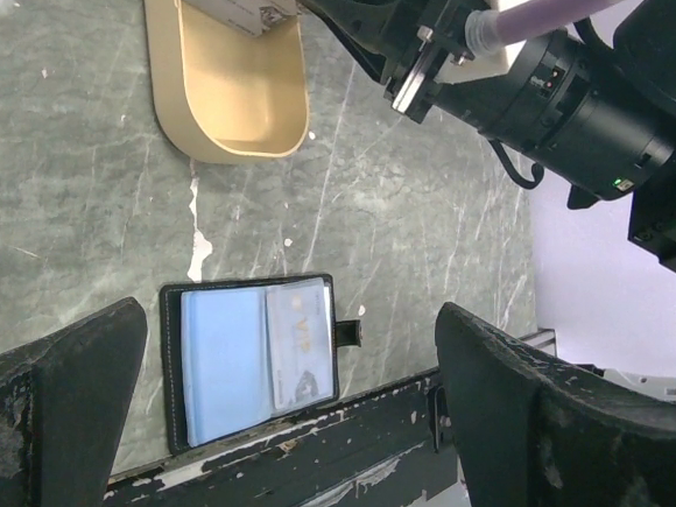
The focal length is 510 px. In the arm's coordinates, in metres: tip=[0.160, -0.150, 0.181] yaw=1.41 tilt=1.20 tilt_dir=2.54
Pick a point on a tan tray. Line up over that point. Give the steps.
Tan tray: pixel (229, 82)
Spot straight below the gripper: (55, 305)
Error right in the picture ≈ 0.104 m
Error up in the picture ≈ 0.158 m
Picture right, in the arm's axes = (cos(yaw), sin(yaw)) = (cos(1.41), sin(1.41)) = (0.160, 0.987)
Picture up, in the arm's axes = (-sin(yaw), cos(yaw)) = (-0.987, 0.160)
Move = error right × picture right + error up × picture up = 0.104 × (0.160, 0.987) + 0.158 × (-0.987, 0.160) = (-0.139, 0.128) m
Target = tip + move = (0.160, -0.150) + (-0.139, 0.128) = (0.021, -0.022) m
Distance to move = √((-0.139)² + 0.128²) = 0.189 m
Lined up already (within 0.02 m)? 0.189 ≥ 0.02, so no
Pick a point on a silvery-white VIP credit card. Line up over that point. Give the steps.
Silvery-white VIP credit card: pixel (297, 301)
Spot straight below the gripper: (55, 305)
Error right in the picture ≈ 0.171 m
Error up in the picture ≈ 0.006 m
Picture right, in the arm's axes = (cos(yaw), sin(yaw)) = (cos(1.41), sin(1.41)) = (0.160, 0.987)
Picture up, in the arm's axes = (-sin(yaw), cos(yaw)) = (-0.987, 0.160)
Move = error right × picture right + error up × picture up = 0.171 × (0.160, 0.987) + 0.006 × (-0.987, 0.160) = (0.021, 0.170) m
Target = tip + move = (0.160, -0.150) + (0.021, 0.170) = (0.181, 0.020) m
Distance to move = √(0.021² + 0.170²) = 0.171 m
Lined up already (within 0.02 m)? 0.171 ≥ 0.02, so no
